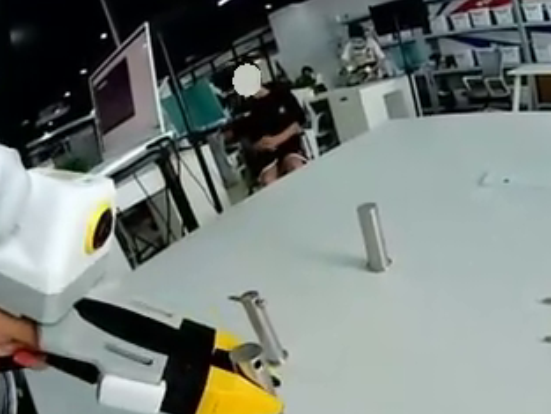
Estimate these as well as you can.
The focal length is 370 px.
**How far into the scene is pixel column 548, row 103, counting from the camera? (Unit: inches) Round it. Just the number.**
146

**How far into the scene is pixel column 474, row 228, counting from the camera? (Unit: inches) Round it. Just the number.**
14

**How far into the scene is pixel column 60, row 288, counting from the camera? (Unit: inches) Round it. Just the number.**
6

